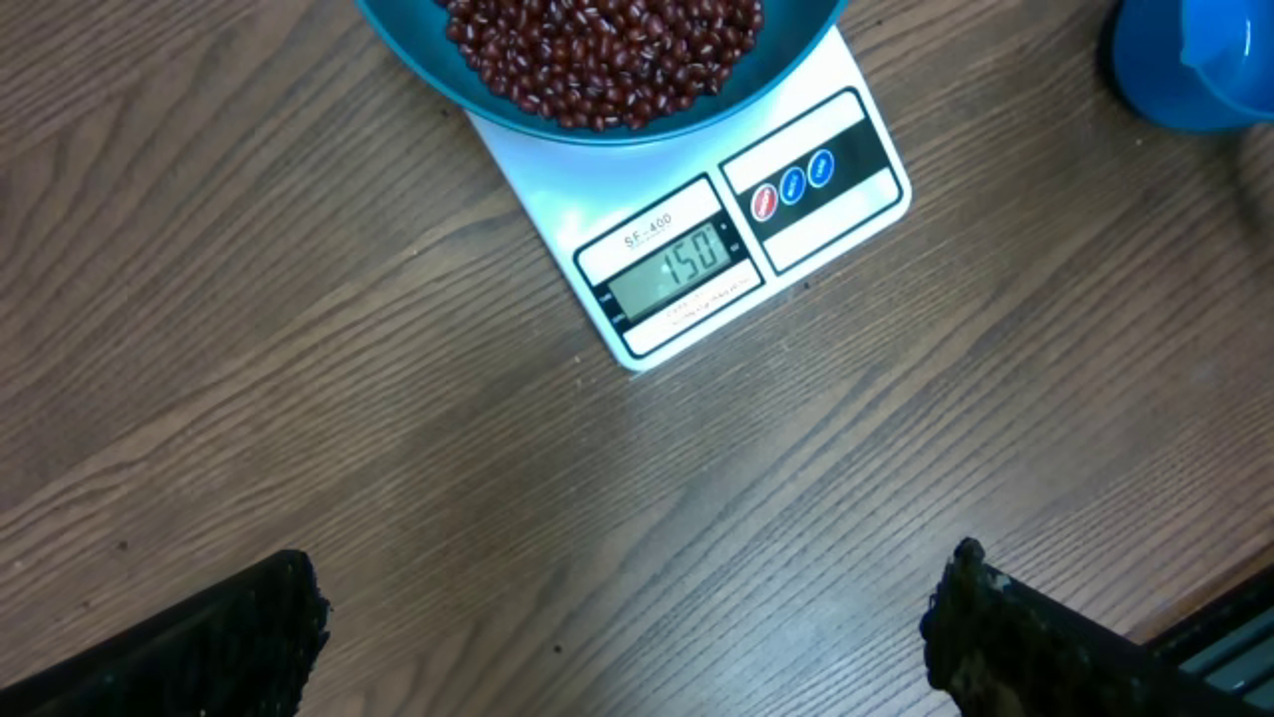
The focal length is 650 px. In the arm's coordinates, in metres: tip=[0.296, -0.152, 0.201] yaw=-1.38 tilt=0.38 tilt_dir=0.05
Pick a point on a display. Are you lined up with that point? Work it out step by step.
Display: pixel (691, 259)
Spot straight below the gripper: (611, 397)
Gap right in the picture: about 0.035 m
Gap up in the picture: about 0.064 m
Picture right, in the arm's axes = (cos(yaw), sin(yaw)) = (cos(-1.38), sin(-1.38)) = (0.190, -0.982)
Picture up, in the arm's axes = (-sin(yaw), cos(yaw)) = (0.982, 0.190)
Move = gap right * picture right + gap up * picture up = 0.035 * (0.190, -0.982) + 0.064 * (0.982, 0.190) = (0.069, -0.022) m
Goal = tip + move = (0.296, -0.152) + (0.069, -0.022) = (0.365, -0.174) m
Length of the move = sqrt(0.069^2 + (-0.022)^2) = 0.072 m
Lined up (within 0.02 m)? 0.072 >= 0.02, so no
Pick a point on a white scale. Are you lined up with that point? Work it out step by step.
White scale: pixel (691, 220)
Spot straight below the gripper: (611, 397)
Gap right in the picture: about 0.034 m
Gap up in the picture: about 0.080 m
Picture right, in the arm's axes = (cos(yaw), sin(yaw)) = (cos(-1.38), sin(-1.38)) = (0.190, -0.982)
Picture up, in the arm's axes = (-sin(yaw), cos(yaw)) = (0.982, 0.190)
Move = gap right * picture right + gap up * picture up = 0.034 * (0.190, -0.982) + 0.080 * (0.982, 0.190) = (0.085, -0.018) m
Goal = tip + move = (0.296, -0.152) + (0.085, -0.018) = (0.381, -0.170) m
Length of the move = sqrt(0.085^2 + (-0.018)^2) = 0.087 m
Lined up (within 0.02 m)? 0.087 >= 0.02, so no
